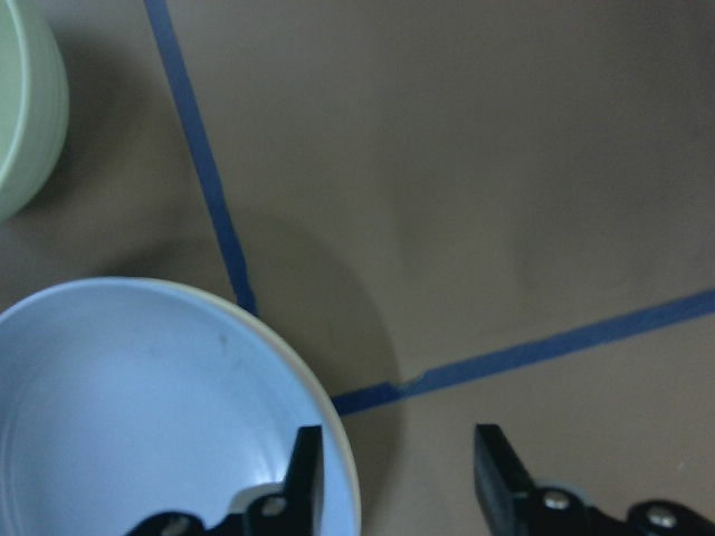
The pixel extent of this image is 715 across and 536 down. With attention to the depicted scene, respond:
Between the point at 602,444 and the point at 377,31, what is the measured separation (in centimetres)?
21.8

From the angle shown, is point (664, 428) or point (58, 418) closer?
point (664, 428)

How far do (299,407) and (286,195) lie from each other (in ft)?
0.326

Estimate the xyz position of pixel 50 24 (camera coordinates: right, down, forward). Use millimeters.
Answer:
(-158, -126, 264)

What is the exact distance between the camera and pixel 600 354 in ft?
0.769

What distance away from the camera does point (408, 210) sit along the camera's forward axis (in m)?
0.244

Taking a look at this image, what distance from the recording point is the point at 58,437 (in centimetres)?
25.5

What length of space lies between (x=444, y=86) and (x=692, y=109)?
0.109m

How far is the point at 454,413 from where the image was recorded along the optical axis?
0.800 ft

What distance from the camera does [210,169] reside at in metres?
0.255

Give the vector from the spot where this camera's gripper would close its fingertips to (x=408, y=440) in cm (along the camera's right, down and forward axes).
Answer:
(1.1, 2.4, 8.7)

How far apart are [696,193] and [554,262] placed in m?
0.068

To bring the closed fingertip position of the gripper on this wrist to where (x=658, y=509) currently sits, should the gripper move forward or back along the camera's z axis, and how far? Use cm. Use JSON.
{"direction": "back", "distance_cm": 5.6}

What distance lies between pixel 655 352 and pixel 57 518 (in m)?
0.301

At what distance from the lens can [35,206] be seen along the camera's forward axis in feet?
0.874

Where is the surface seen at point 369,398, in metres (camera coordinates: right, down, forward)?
(0.005, 0.062, 0.249)

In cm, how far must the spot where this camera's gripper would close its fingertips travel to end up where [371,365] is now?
8.9

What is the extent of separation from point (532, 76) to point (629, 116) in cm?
4.6

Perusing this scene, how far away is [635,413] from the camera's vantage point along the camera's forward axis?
234mm

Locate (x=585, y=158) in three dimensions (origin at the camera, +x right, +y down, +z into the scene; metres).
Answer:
(0.102, -0.050, 0.233)

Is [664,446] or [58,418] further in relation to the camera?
[58,418]

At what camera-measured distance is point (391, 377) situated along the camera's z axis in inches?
9.72

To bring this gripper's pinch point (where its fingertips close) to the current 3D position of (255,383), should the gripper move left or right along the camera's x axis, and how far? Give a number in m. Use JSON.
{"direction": "left", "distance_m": 0.059}

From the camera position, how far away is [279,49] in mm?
249
